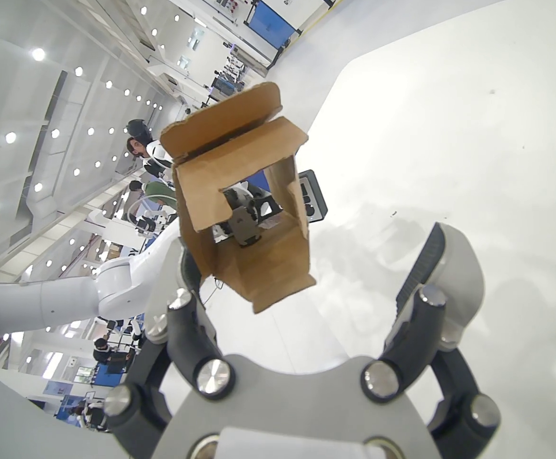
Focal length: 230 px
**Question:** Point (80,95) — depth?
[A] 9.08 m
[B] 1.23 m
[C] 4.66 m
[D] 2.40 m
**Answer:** C

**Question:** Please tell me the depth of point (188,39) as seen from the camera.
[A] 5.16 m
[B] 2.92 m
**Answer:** A

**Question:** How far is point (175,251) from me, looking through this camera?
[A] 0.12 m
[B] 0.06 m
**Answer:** A

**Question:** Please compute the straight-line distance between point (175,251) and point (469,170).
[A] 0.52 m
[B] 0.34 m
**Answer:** B

